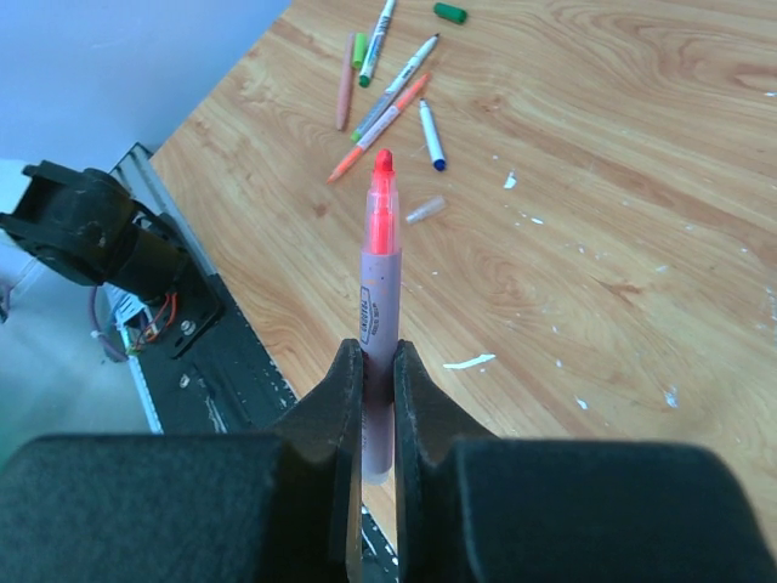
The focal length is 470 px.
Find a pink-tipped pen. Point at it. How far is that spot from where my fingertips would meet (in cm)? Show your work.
Where the fingertips would meet: pixel (364, 350), depth ≈ 14.9 cm
Pink-tipped pen: pixel (379, 272), depth ≈ 12.2 cm
Forward = object depth − fingertip depth = 12.2 − 14.9 = -2.7 cm
Right of the fingertips ≈ 0.5 cm
Down from the fingertips ≈ -2.4 cm
Total distance = √(forward² + right² + down²) = √((-2.7)² + 0.5² + (-2.4)²) = 3.6 cm
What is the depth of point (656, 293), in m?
0.264
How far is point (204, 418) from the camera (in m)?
0.389
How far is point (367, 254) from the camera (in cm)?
12.2
